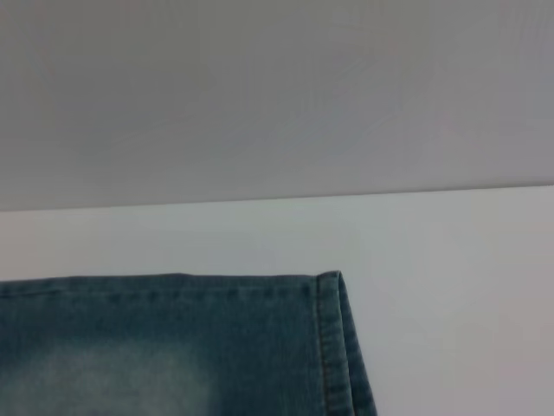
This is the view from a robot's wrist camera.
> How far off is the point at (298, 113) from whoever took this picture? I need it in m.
0.42
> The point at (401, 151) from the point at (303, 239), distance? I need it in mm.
111
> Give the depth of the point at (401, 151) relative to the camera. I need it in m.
0.44
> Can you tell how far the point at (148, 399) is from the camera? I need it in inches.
13
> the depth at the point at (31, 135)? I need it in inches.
17
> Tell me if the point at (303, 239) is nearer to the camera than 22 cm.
nope
